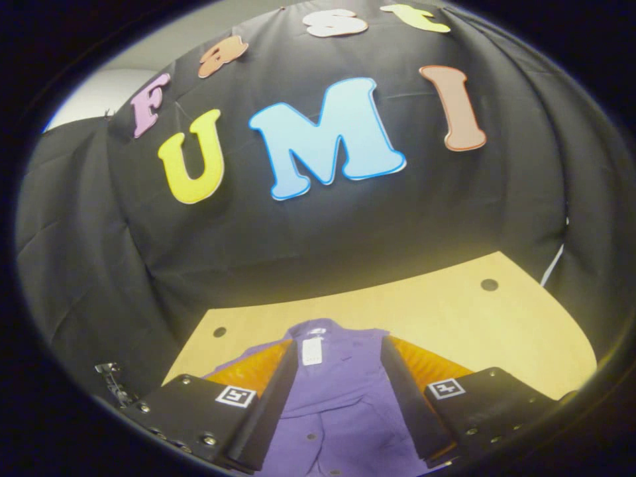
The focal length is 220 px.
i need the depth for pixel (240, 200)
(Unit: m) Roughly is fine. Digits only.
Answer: 0.58
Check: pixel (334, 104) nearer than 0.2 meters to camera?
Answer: No.
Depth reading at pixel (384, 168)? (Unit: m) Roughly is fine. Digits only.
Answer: 0.48
